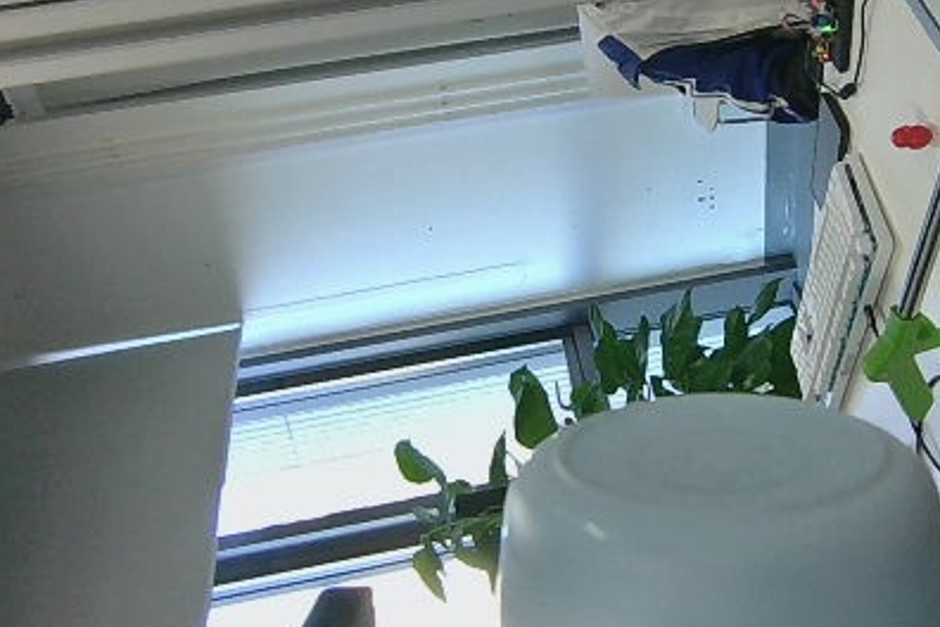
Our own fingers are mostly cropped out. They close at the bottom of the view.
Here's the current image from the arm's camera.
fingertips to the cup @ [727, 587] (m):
0.05
